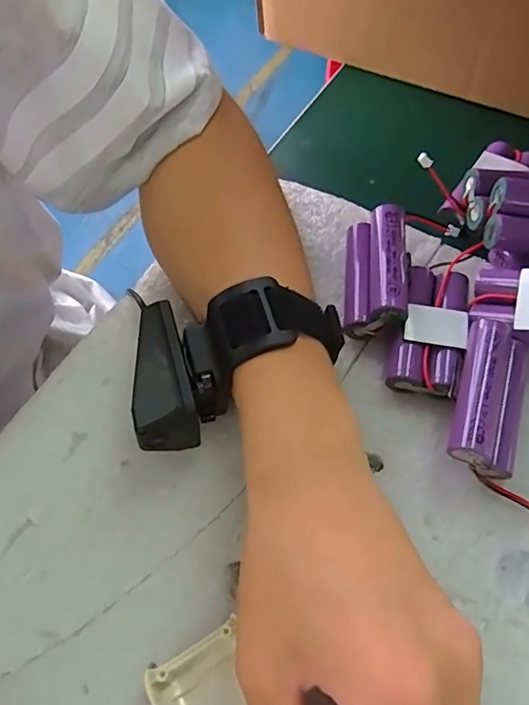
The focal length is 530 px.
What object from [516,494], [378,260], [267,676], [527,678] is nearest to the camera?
[267,676]

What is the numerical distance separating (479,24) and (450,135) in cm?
11.9

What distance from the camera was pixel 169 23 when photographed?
260 millimetres

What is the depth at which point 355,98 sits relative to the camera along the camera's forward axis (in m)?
0.43

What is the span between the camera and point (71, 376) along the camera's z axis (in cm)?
28.3

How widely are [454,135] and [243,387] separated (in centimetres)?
30.9

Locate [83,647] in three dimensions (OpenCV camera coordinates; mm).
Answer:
(-76, 124, 221)

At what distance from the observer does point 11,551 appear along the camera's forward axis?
0.783 feet

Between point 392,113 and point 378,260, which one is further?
point 392,113

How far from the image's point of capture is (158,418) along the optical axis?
0.735 feet

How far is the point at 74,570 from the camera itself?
0.766 feet

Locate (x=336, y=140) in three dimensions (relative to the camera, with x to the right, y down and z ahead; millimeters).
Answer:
(66, -195, 483)

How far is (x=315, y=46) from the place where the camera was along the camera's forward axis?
1.322 feet

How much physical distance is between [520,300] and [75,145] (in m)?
0.23

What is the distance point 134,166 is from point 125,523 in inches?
7.11

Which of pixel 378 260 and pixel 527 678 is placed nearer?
pixel 527 678

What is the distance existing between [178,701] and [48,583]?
0.08 metres

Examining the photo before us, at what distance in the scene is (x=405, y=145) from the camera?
447 mm

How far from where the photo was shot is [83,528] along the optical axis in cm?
24.2

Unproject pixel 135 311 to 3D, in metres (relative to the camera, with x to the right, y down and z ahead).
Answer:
(-0.072, -0.023, 0.295)

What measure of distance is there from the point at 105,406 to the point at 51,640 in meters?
0.10

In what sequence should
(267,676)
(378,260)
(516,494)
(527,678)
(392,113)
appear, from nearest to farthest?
1. (267,676)
2. (527,678)
3. (516,494)
4. (378,260)
5. (392,113)

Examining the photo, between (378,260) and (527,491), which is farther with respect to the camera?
(378,260)
